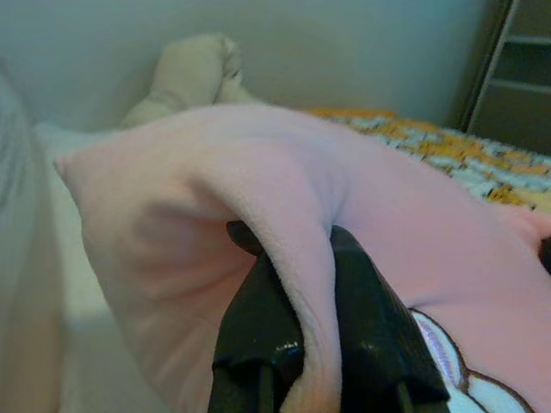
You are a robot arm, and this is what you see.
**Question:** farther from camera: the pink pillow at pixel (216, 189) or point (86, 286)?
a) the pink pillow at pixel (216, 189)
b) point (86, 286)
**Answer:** b) point (86, 286)

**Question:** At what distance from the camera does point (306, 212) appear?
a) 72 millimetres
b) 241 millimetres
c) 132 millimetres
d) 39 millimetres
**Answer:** a) 72 millimetres

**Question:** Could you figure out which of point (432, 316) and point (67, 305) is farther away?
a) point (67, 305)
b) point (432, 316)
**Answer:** a) point (67, 305)

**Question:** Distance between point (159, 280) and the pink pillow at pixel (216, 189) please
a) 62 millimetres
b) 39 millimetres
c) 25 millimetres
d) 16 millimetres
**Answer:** a) 62 millimetres

